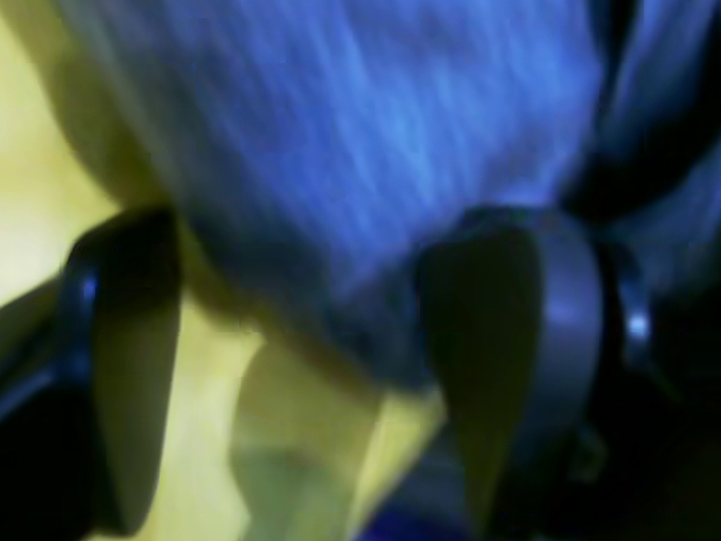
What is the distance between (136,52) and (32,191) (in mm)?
24

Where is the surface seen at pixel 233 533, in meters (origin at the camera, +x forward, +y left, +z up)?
(0.126, 0.022, -0.045)

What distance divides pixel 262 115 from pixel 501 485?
2.16 inches

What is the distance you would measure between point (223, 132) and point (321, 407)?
0.188 ft

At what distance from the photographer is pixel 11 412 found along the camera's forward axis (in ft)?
0.243

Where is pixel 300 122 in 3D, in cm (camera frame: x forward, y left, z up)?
(10.1, 0.8, 1.9)

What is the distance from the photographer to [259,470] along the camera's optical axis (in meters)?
0.129

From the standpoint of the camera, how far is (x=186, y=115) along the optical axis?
9.9cm

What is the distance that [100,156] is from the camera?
0.110 m

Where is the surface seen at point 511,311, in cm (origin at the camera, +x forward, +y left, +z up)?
(8.7, -1.7, -0.5)

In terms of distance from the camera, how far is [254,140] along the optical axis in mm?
100

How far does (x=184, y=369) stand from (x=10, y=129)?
1.69 inches

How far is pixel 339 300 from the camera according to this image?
0.350ft

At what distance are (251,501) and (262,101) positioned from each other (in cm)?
6.8

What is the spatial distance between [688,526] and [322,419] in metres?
0.076

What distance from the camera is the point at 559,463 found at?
87 mm

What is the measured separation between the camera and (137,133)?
10.5cm

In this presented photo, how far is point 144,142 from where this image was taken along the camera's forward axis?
10.5 cm
